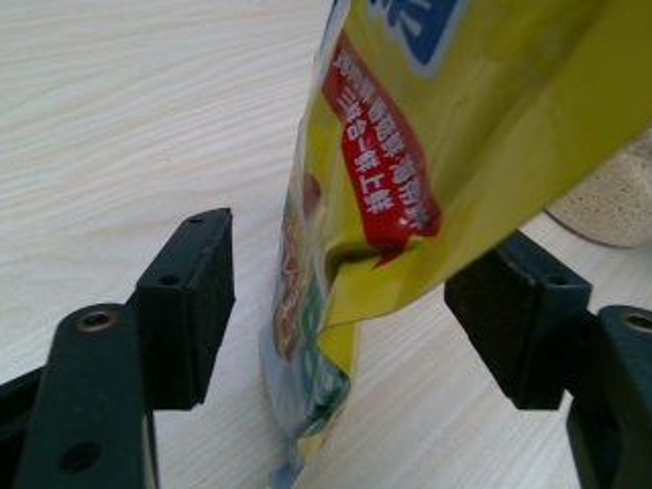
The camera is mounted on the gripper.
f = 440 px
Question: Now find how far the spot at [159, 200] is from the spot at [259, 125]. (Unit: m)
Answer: 0.08

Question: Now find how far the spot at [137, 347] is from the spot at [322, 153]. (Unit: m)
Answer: 0.05

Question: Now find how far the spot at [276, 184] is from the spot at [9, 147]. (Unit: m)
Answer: 0.13

